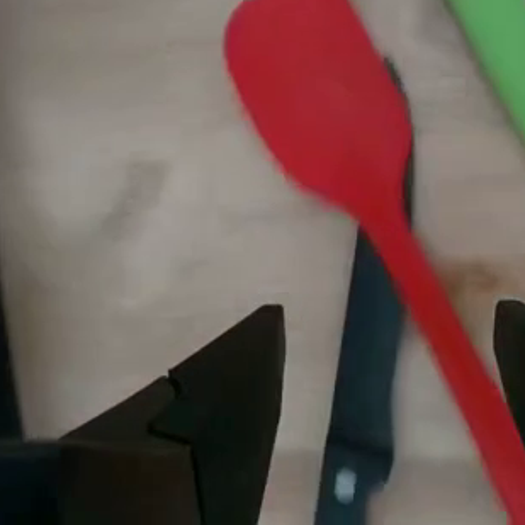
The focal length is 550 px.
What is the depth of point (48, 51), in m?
0.176
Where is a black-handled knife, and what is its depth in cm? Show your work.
Location: (357, 457)
Edge pixels: (337, 377), (390, 386)
Size in pixels = sqrt((390 - 337)^2 + (386 - 377)^2) = 54 px
Physical size: about 1.6 cm
Distance = focal length * physical size / size in pixels = 550 * 1.6 / 54 = 16.3 cm
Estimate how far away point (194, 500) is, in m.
0.061
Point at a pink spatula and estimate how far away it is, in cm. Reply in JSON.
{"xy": [323, 102], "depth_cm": 15.4}
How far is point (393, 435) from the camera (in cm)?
16.8
